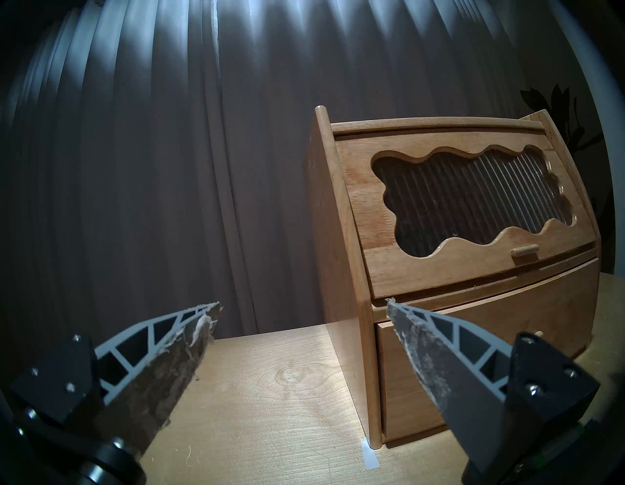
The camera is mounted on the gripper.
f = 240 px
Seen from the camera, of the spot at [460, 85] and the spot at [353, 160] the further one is the spot at [460, 85].
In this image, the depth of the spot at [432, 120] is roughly 29.0cm.
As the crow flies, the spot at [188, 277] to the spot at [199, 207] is 31.1cm.
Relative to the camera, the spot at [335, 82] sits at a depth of 111.8cm.
